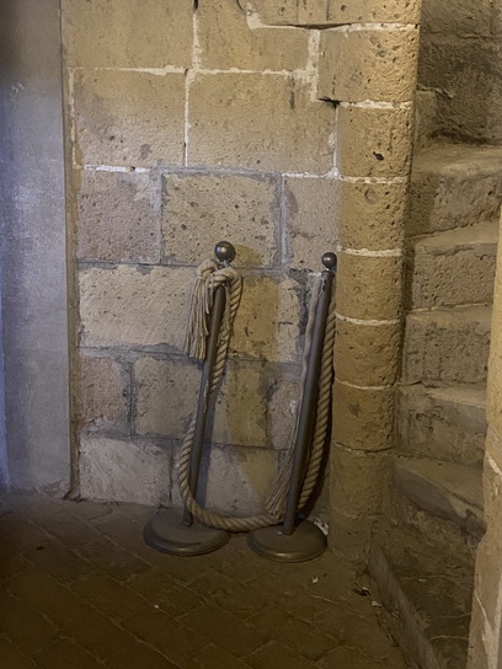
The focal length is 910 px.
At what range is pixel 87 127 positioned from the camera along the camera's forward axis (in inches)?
137

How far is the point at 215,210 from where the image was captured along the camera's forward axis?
11.5 feet

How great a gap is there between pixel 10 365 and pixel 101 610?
3.78 ft

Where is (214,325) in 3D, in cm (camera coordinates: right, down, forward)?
(-14, -4, 345)

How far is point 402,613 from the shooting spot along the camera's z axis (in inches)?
119

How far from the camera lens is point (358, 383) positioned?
3.39 metres

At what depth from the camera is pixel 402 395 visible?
11.2 feet

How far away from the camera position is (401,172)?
317cm

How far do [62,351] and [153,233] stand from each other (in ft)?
2.11

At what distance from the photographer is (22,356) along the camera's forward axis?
12.4 ft

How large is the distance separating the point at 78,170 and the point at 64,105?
257mm

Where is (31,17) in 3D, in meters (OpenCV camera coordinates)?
(-0.84, -1.21, 3.39)

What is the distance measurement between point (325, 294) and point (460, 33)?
1.36m

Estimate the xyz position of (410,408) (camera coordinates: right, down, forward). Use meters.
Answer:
(0.58, 0.27, 3.38)

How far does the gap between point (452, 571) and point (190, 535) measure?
104 centimetres

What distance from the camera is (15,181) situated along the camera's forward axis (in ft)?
11.7

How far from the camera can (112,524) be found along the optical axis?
3.71m

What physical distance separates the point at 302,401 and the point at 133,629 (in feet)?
3.38
